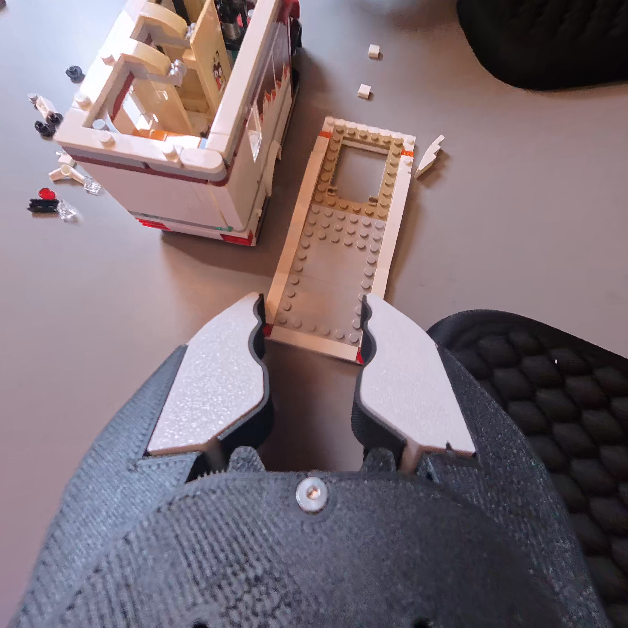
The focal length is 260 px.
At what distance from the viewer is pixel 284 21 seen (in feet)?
0.424

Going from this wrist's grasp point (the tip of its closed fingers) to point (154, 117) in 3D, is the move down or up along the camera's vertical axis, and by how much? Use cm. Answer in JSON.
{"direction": "up", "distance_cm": 9.2}

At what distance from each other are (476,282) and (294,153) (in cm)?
14.6

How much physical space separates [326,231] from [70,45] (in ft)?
0.825

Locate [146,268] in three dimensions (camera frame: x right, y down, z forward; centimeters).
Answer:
(-10.1, -2.7, 15.8)

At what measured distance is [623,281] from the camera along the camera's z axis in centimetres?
16.3

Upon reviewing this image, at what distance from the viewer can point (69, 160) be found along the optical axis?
0.173m

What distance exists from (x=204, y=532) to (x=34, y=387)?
0.529 ft

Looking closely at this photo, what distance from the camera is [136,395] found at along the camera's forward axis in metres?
0.073

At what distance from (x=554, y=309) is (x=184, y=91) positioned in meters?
0.248

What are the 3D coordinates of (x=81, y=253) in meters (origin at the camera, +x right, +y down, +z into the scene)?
(-0.141, -0.037, 0.160)

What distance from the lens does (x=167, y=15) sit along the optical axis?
0.118 metres

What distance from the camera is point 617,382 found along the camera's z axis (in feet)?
0.420

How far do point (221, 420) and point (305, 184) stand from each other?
0.148 m

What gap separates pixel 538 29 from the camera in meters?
0.189

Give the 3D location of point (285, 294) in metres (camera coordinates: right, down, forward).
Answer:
(-0.016, -0.011, 0.150)

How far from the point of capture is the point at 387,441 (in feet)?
0.221

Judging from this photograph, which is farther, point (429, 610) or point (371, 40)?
point (371, 40)

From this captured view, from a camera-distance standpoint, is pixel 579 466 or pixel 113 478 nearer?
pixel 113 478

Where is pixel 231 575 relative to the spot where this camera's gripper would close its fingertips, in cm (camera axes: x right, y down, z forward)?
(-1.2, 4.9, -10.4)

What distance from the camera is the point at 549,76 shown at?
19.2 centimetres

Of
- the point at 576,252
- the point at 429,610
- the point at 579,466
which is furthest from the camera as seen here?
the point at 576,252

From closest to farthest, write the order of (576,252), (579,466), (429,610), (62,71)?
(429,610) → (579,466) → (576,252) → (62,71)

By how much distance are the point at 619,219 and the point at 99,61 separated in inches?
11.80

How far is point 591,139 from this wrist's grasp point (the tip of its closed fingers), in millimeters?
236

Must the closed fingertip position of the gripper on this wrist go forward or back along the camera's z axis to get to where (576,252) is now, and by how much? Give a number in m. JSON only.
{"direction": "forward", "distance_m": 0.023}

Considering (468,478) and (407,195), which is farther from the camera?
(407,195)
